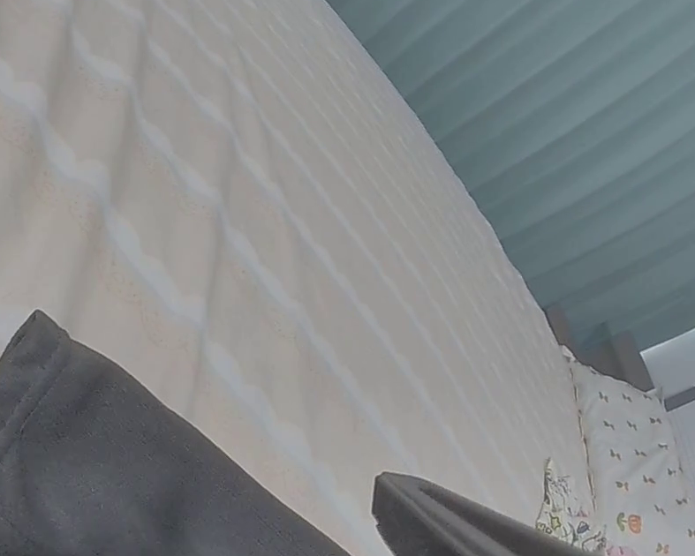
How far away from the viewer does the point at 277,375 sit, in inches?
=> 9.7 inches
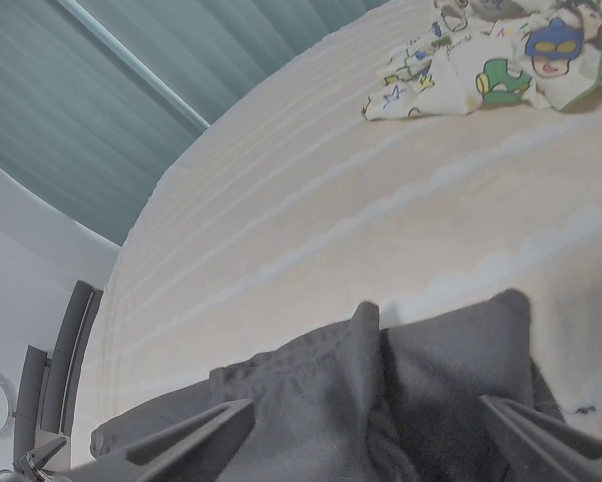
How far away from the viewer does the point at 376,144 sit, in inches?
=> 9.0 inches
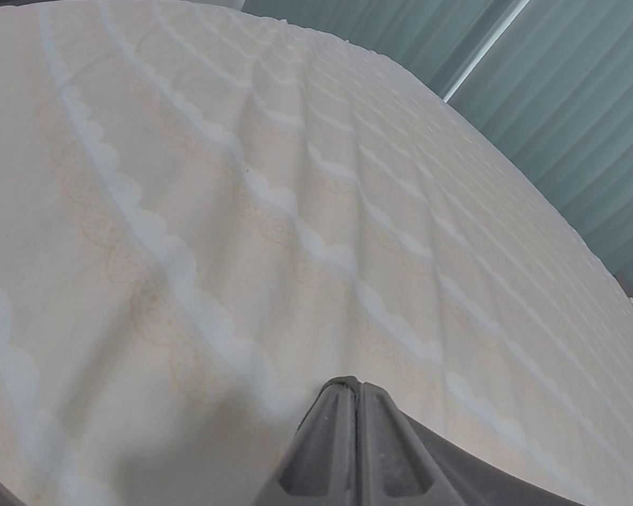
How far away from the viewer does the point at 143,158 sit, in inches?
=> 5.8 inches
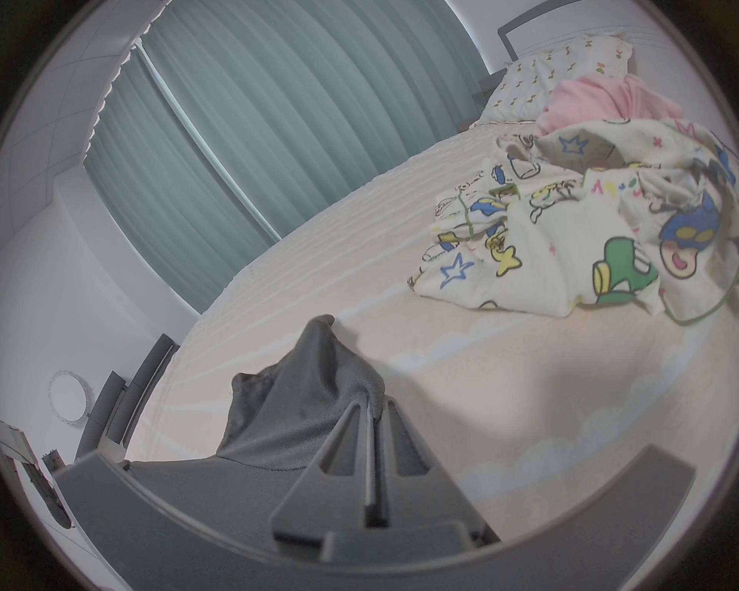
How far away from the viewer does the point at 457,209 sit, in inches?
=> 7.5 inches
